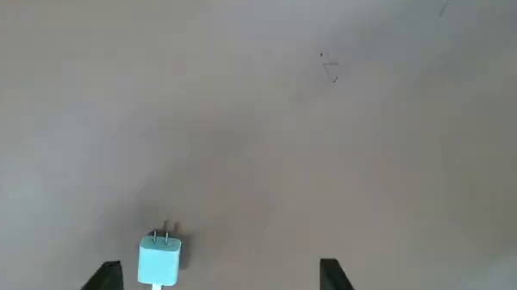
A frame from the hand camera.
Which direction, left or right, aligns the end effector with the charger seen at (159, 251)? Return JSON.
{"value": "left"}
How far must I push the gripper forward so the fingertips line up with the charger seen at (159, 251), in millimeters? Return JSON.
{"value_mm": 184}
